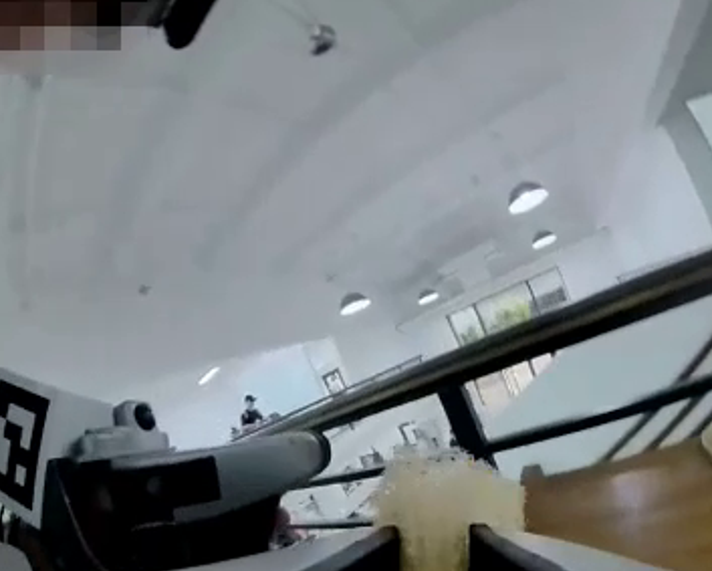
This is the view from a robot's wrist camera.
Q1. What is the depth value of the point at 515,442? Answer in m.
A1. 0.53 m

Q2. Work out how far the point at 499,202 is from the camera's viewpoint. Answer in m.
A2. 4.24 m

Q3. From the camera's point of view, how much farther is the point at 680,160 than the sponge near 438,523? Answer in m.
A3. 1.82 m

Q4. i need the depth for the point at 696,220
Answer in m.
A4. 1.83 m

Q5. If I'm looking through this camera, how far away is the point at 579,176? Answer in m.
A5. 3.58 m

Q6. How far does the camera sit from the point at 507,113? Answer in m.
A6. 3.58 m

Q7. The point at 594,350: more than 0.7 m from the lens or not?
A7. yes

